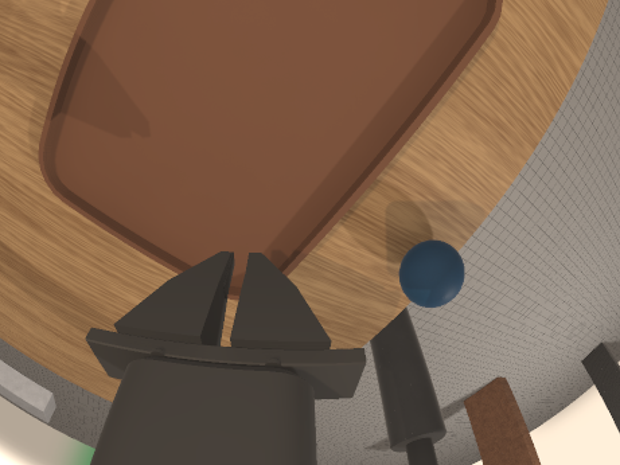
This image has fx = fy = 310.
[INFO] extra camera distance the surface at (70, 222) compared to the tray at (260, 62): 46 mm
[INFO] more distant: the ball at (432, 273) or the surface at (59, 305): The surface at (59, 305)
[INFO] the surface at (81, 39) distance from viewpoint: 110 mm
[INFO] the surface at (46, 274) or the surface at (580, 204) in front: The surface at (46, 274)
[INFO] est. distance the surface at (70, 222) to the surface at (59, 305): 115 mm
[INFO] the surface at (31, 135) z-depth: 142 mm
